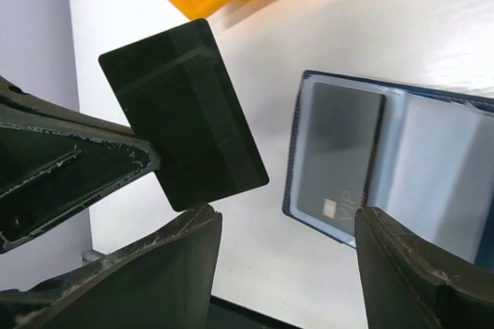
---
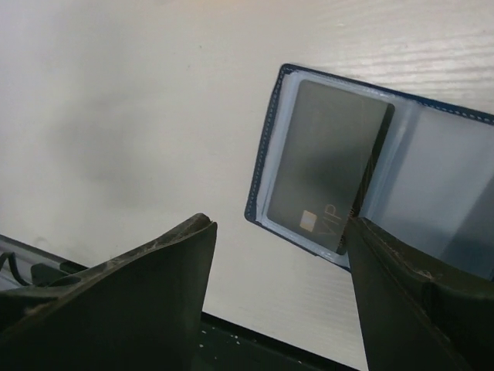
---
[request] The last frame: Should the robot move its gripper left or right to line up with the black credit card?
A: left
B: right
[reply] B: right
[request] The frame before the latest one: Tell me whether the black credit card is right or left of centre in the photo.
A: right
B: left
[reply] A: right
